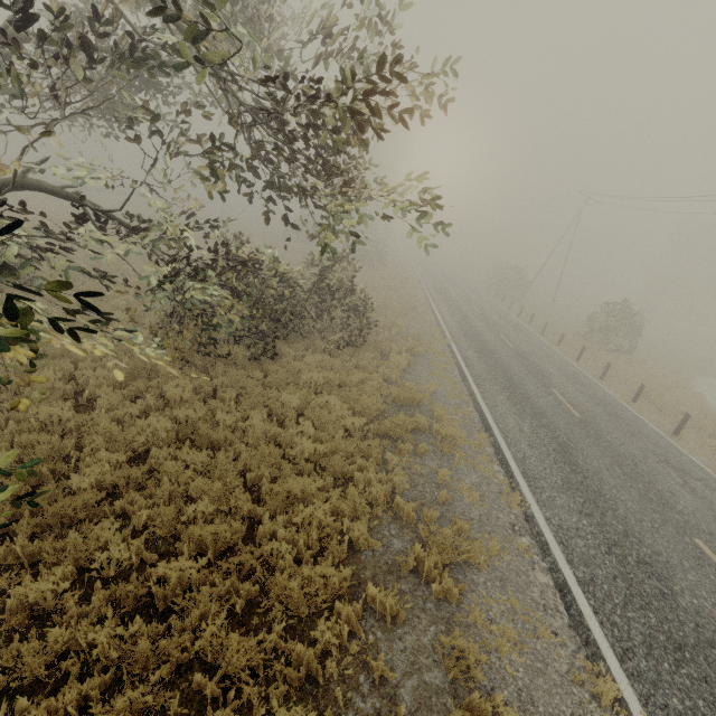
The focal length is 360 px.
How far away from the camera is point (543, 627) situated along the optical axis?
5.27 m

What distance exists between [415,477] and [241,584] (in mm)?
4251

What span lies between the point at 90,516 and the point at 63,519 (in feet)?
1.47

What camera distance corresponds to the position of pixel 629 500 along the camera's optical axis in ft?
28.1

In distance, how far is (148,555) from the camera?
502cm

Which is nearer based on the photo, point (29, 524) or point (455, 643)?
point (455, 643)

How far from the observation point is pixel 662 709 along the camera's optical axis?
4582 mm

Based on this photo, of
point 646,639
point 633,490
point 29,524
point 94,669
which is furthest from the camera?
point 633,490

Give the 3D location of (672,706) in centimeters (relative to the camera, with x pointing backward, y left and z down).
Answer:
(-464, -408, 451)

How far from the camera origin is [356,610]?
16.0 feet

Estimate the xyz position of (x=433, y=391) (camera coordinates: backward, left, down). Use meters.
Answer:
(-12.43, -2.62, 1.15)

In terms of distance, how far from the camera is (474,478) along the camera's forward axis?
8430mm

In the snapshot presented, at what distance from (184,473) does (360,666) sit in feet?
13.5

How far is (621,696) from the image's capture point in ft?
15.3

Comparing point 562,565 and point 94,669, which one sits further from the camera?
point 562,565

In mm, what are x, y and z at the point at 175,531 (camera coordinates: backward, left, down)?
(-5430, 2774, 2638)

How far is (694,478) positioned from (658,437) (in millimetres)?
2504

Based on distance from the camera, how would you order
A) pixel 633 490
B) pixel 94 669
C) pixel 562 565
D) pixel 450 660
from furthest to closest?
pixel 633 490 → pixel 562 565 → pixel 450 660 → pixel 94 669

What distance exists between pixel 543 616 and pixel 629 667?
3.64 feet

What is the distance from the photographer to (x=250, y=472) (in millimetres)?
7188

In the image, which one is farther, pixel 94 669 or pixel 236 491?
pixel 236 491

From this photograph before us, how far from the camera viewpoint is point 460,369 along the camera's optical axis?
14.8 meters
